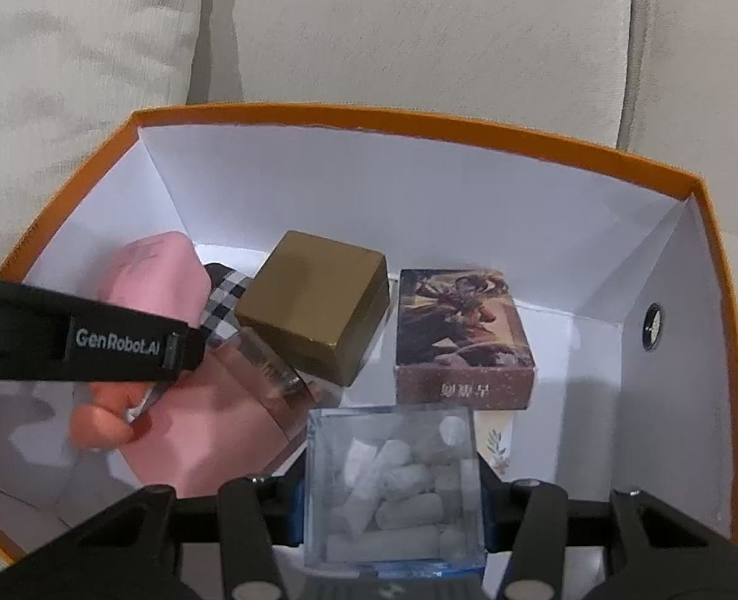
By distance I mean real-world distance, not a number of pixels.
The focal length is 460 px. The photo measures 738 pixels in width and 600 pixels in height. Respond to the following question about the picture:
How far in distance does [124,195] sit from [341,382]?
0.535 feet

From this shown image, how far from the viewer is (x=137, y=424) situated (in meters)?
0.177

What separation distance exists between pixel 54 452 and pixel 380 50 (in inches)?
13.31

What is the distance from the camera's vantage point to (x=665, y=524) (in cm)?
6.6

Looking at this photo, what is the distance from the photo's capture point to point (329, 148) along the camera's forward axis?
0.210 meters

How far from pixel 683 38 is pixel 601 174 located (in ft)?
0.708

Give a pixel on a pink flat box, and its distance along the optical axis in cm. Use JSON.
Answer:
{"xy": [229, 428], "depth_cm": 17.9}

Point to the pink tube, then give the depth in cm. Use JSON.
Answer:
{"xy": [161, 286], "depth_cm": 18.0}

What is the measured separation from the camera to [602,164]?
0.546ft

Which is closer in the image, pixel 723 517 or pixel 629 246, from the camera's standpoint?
pixel 723 517

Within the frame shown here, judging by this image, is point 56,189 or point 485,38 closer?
point 56,189

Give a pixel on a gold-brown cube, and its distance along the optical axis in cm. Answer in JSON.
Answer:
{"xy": [316, 304], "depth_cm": 21.3}

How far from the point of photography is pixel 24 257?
0.179 m

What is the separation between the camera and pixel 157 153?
24.4 centimetres

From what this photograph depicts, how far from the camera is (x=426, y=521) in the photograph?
9.6 centimetres

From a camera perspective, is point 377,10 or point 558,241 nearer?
point 558,241

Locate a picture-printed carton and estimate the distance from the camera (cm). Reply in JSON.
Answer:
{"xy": [464, 335], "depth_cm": 18.9}

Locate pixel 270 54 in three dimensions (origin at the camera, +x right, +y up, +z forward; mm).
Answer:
(-79, 195, 326)

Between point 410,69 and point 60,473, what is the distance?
0.351 meters

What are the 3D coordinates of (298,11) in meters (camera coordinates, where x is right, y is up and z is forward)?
(-0.056, 0.222, 0.305)

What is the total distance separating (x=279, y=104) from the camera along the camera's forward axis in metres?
0.199
